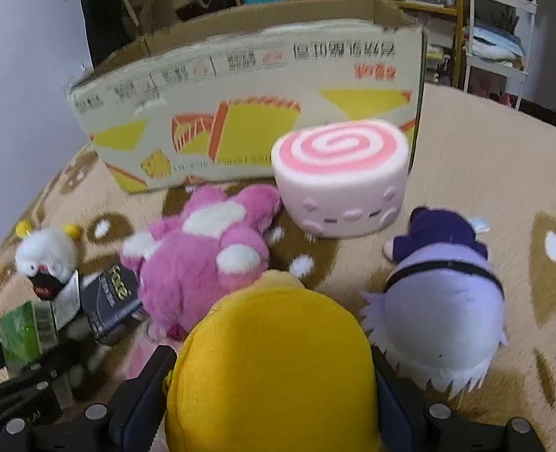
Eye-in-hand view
true distance the spot at pixel (350,261) to the spot at pixel (297,427) ... 118 mm
distance from camera to the spot at pixel (500,193) ... 194 mm
the spot at pixel (53,269) distance from viewpoint ... 205 mm
farthest of the spot at pixel (350,261) and the spot at pixel (297,427) ... the spot at pixel (350,261)
foreground pick, the spot at pixel (366,363) vs the spot at pixel (458,203) ... the spot at pixel (366,363)
the spot at pixel (237,356) depth estimate ... 86 mm
